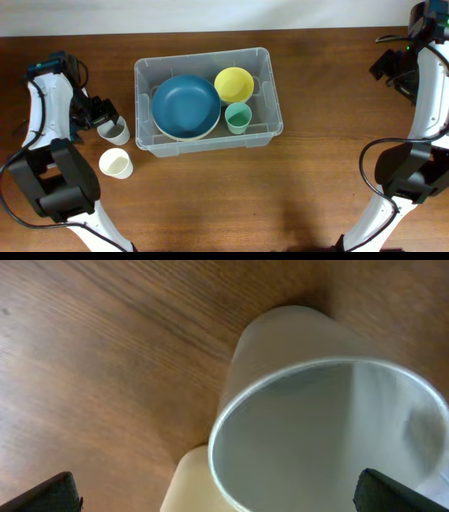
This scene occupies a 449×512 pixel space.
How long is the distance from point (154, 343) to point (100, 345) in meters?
0.032

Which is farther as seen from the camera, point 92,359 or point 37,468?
point 37,468

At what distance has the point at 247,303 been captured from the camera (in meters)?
0.157

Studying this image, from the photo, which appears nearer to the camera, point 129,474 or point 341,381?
point 341,381

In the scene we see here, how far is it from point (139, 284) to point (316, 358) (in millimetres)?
109

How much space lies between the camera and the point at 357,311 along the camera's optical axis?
15.7 cm

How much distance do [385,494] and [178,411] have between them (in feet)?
0.450

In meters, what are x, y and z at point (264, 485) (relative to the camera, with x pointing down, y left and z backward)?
(0.041, -0.016, -0.125)

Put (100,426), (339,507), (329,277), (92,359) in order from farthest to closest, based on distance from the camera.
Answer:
(100,426) → (92,359) → (329,277) → (339,507)

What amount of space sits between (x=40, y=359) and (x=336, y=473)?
0.579 ft

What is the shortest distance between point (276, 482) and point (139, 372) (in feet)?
0.340

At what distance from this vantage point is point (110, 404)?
195 mm

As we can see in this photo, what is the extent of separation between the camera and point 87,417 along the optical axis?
20.2cm

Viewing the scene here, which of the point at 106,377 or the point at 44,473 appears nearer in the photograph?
the point at 106,377

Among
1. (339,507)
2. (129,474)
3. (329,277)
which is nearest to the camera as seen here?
(339,507)

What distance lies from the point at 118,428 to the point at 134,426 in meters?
0.012

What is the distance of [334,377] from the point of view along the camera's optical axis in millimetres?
161

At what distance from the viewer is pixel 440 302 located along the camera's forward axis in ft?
0.503

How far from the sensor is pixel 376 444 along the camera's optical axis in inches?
5.04

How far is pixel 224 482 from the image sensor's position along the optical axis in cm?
11.2

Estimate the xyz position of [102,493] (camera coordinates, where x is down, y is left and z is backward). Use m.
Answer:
(0.087, 0.099, -0.242)

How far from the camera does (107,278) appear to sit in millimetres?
153

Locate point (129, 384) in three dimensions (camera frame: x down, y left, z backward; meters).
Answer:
(-0.001, 0.059, -0.186)
